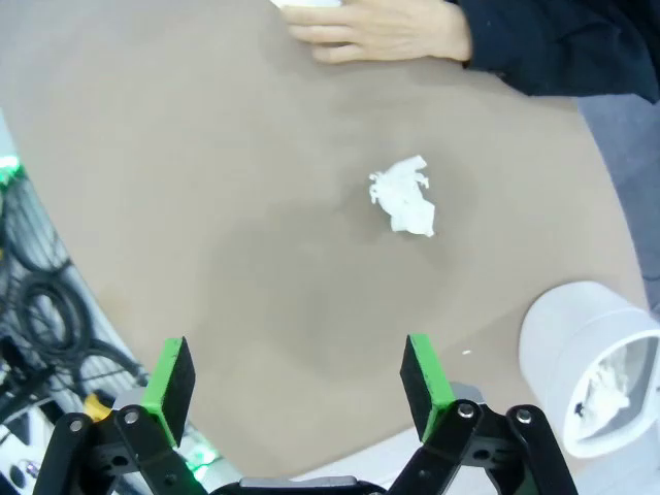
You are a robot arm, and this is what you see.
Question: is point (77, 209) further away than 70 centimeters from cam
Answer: nope

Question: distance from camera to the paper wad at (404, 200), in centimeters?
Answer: roughly 34.5 centimeters

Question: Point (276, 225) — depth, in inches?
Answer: roughly 14.6 inches

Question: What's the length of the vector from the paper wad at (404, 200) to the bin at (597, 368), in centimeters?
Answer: roughly 23.5 centimeters

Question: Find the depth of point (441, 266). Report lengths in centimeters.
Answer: roughly 36.5 centimeters

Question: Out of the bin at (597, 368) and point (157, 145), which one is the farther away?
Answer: point (157, 145)

